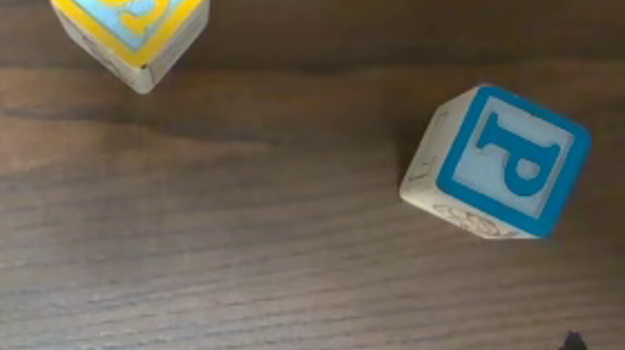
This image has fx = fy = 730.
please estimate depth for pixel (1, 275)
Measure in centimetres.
19.1 cm.
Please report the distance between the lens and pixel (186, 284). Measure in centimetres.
20.1 cm.
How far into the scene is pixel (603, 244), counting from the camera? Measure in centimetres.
22.3 cm.
